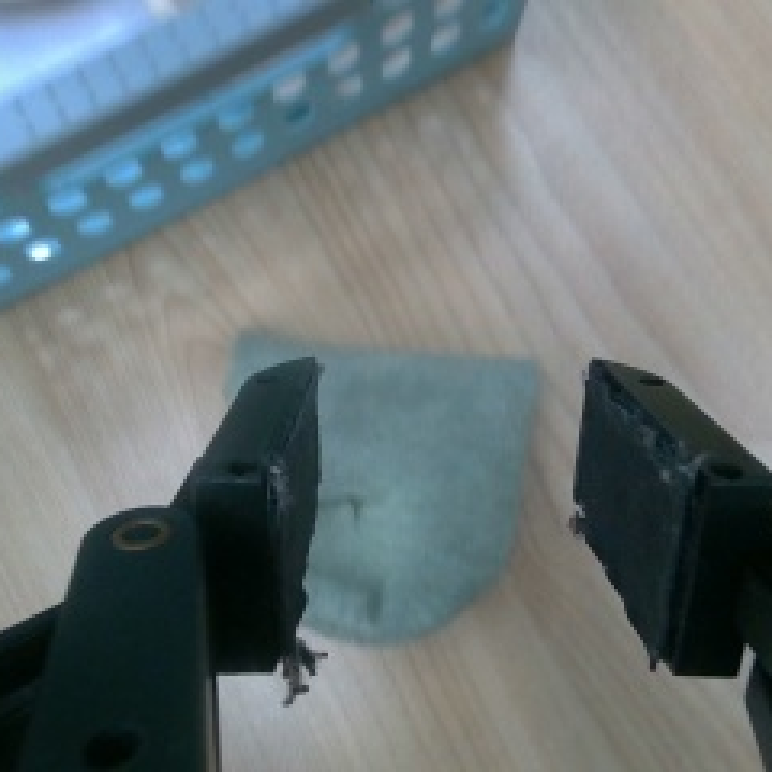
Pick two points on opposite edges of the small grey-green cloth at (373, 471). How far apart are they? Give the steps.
True size ~ 7.6 cm
Endpoints: (355, 640), (386, 352)
Apparent size = sqrt((386 - 355)**2 + (640 - 352)**2) = 290 px
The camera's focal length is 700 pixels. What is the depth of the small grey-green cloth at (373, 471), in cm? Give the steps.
Depth = focal length * true size / apparent size = 700 * 7.6 / 290 = 18.3 cm
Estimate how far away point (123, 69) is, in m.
0.121
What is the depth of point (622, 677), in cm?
18.0
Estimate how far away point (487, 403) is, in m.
0.189
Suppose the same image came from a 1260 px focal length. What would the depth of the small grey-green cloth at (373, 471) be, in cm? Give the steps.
Depth = focal length * true size / apparent size = 1260 * 7.6 / 290 = 33.0 cm
